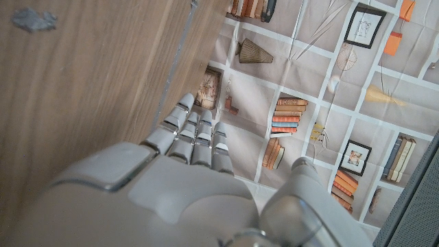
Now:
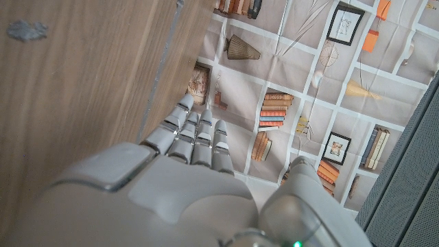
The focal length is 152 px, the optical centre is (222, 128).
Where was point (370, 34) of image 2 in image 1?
[392, 36]
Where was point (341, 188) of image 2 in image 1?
[361, 201]
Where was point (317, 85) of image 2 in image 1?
[333, 90]
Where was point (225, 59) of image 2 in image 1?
[236, 63]
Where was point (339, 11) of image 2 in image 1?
[357, 13]
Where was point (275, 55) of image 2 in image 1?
[289, 58]
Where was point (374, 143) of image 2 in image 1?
[398, 153]
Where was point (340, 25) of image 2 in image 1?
[359, 27]
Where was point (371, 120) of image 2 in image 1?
[394, 128]
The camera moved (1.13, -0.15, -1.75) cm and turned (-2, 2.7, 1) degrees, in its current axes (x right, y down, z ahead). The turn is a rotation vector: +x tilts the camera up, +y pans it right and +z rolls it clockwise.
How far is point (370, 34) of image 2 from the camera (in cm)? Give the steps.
Match in image 1: (392, 36)
Lens distortion: small, but non-square pixels can throw off triangulation
Depth ~ 54.3 cm
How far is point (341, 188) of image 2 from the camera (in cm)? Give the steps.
Match in image 1: (361, 201)
Lens distortion: small, but non-square pixels can throw off triangulation
Depth ~ 65.4 cm
